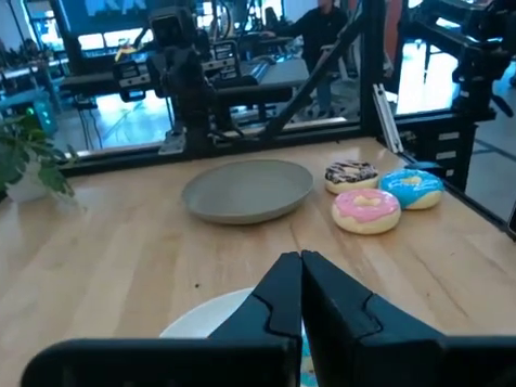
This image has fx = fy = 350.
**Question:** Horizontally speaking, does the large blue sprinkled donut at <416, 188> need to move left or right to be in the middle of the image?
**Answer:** left

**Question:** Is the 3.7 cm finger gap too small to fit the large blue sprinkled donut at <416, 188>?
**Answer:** yes

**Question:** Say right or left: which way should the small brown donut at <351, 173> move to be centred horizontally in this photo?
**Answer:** left

